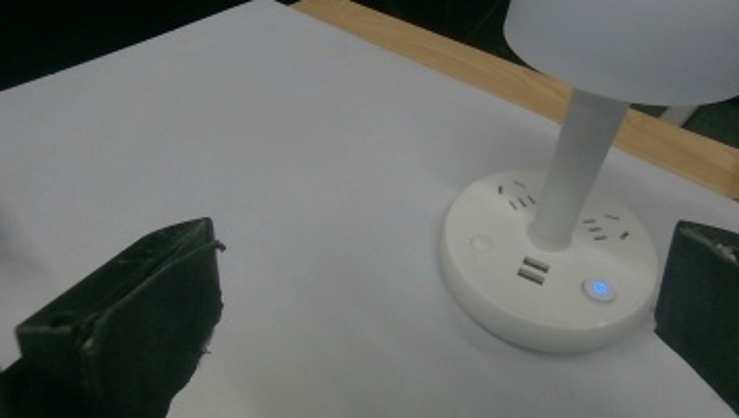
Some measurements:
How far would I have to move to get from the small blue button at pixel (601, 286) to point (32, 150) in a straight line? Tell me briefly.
Just about 40.7 centimeters.
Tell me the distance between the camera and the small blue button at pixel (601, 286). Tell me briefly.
I'd estimate 21.6 centimeters.
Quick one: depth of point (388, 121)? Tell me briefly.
Around 37.1 centimeters.
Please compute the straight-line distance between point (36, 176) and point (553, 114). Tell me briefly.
Just about 42.1 centimeters.
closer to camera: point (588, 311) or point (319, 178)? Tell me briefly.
That would be point (588, 311).
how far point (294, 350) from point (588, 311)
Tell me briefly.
About 14.8 centimeters.
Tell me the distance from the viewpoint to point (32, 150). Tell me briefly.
Maybe 35.4 centimeters.
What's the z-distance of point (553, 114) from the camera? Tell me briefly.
I'd estimate 40.6 centimeters.
